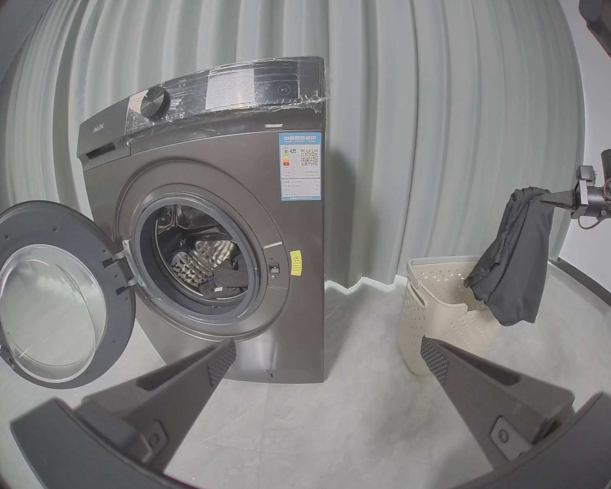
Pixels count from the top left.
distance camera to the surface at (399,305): 90 cm
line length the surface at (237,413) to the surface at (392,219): 100 cm
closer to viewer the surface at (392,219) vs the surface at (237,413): the surface at (237,413)
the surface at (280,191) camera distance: 32 cm
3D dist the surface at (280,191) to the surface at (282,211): 3 cm
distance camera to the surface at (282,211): 34 cm
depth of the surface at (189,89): 25 cm
